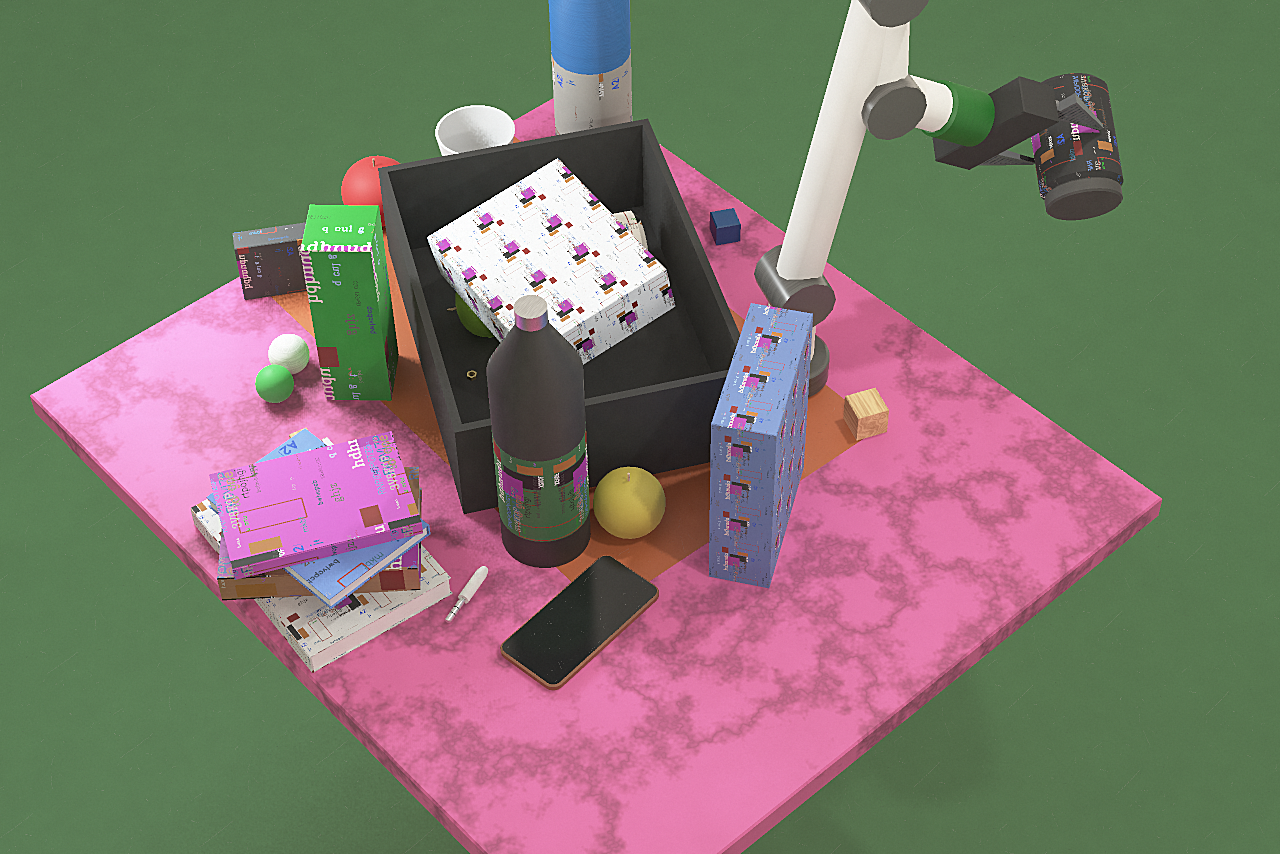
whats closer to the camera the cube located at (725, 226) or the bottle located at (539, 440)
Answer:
Between the bottle located at (539, 440) and the cube located at (725, 226), the nearer to the camera turns out to be the bottle.
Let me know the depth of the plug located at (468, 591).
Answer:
Looking through the camera, the plug located at (468, 591) is about 2.12 metres away.
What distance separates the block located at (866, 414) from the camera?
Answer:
The depth of the block located at (866, 414) is 2.24 metres.
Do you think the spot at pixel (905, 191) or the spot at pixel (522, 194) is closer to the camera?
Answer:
The spot at pixel (905, 191) and the spot at pixel (522, 194) differ in depth, and the closer of them is the spot at pixel (522, 194).
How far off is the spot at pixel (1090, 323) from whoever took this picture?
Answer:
From the viewpoint of this photo, the spot at pixel (1090, 323) is 3.53 metres away.
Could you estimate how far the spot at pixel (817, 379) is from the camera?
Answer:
The scene depth at the spot at pixel (817, 379) is 2.29 metres.
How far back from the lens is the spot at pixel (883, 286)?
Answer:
The range from the camera to the spot at pixel (883, 286) is 3.59 metres.
